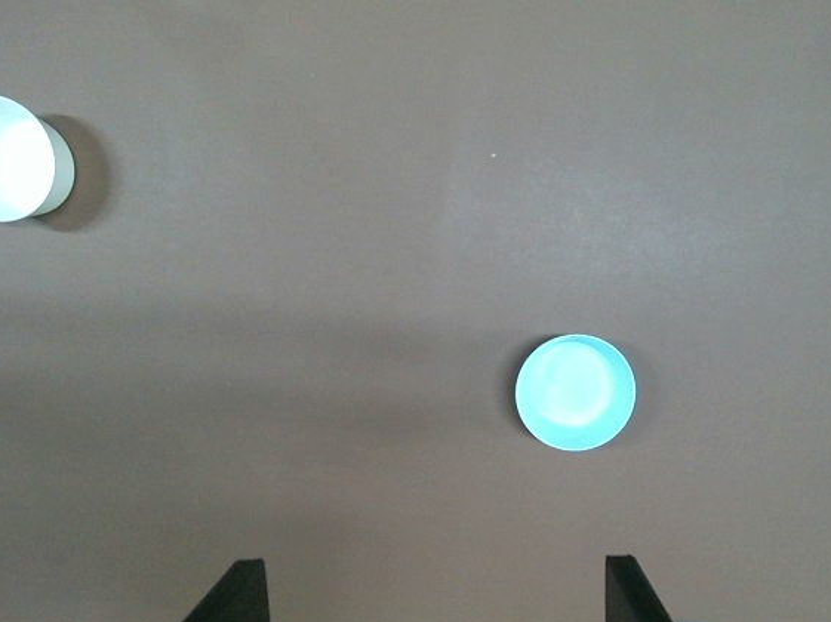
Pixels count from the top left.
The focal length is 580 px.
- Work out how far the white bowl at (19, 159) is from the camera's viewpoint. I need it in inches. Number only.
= 22
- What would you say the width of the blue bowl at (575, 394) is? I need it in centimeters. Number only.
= 12
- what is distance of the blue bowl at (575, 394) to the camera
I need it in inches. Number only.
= 24
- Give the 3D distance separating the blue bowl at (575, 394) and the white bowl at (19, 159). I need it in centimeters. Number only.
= 61
